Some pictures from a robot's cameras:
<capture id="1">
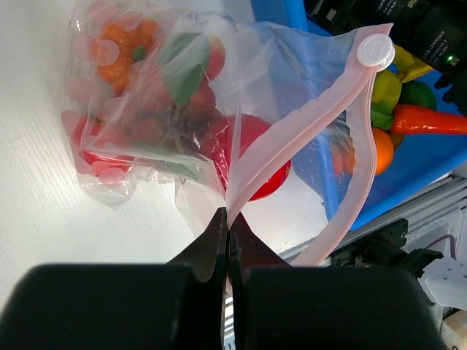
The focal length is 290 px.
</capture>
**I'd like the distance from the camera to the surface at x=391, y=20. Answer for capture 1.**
About 255 mm

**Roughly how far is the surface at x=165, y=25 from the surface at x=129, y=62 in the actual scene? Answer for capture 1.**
About 57 mm

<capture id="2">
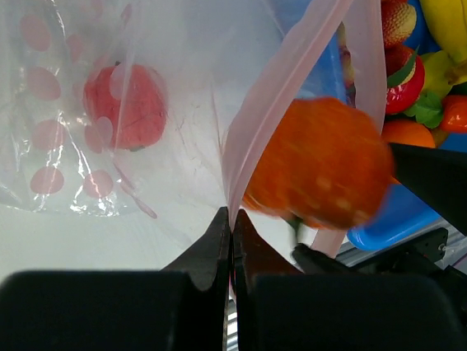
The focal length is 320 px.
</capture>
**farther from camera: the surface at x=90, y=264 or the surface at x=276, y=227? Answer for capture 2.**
The surface at x=276, y=227

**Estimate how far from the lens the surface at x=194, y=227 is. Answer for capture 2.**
About 389 mm

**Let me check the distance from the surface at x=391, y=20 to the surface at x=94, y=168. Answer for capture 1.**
About 326 mm

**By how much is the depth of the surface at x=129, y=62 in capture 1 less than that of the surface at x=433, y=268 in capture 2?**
225 mm

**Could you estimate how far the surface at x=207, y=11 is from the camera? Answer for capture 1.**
About 328 mm

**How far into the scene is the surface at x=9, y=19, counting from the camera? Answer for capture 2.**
About 257 mm

